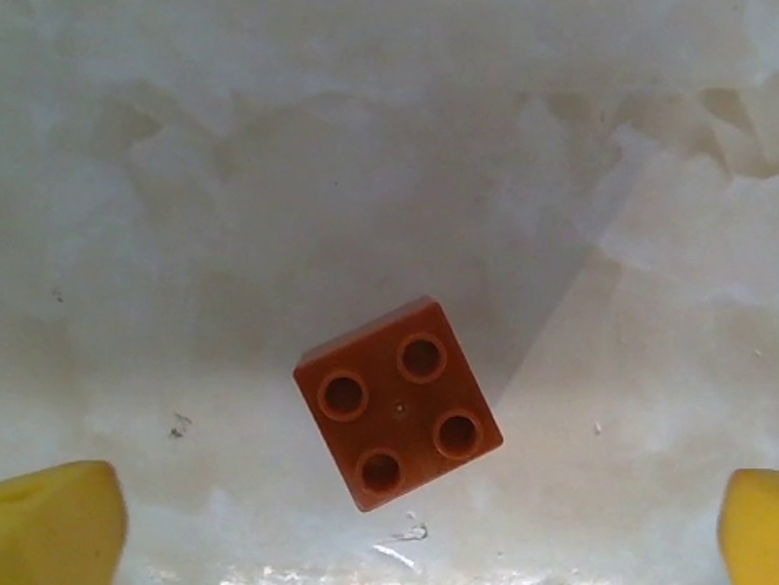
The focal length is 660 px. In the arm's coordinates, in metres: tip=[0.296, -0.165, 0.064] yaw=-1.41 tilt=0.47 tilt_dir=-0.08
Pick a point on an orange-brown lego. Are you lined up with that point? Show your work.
Orange-brown lego: at (397, 403)
Spot straight below the gripper: (400, 439)
Gap right in the image ≈ -0.001 m
Gap up in the image ≈ 0.007 m
Image right, in the arm's axes = (cos(yaw), sin(yaw)) = (cos(-1.41), sin(-1.41)) = (0.160, -0.987)
Image up, in the arm's axes = (-sin(yaw), cos(yaw)) = (0.987, 0.160)
Move = gap right × image right + gap up × image up = -0.001 × (0.160, -0.987) + 0.007 × (0.987, 0.160) = (0.007, 0.002) m
Goal = tip + move = (0.296, -0.165) + (0.007, 0.002) = (0.303, -0.163) m
Distance to move = √(0.007² + 0.002²) = 0.007 m
Lined up (within 0.02 m)? 0.007 < 0.02, so yes
